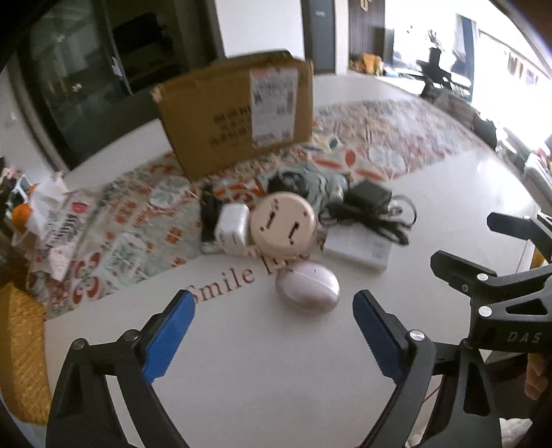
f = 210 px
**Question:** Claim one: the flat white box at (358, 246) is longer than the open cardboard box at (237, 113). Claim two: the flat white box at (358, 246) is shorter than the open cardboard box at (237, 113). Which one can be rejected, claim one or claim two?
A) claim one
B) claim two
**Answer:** A

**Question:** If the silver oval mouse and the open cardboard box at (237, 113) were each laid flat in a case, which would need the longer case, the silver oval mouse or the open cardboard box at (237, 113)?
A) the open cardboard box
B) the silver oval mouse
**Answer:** A

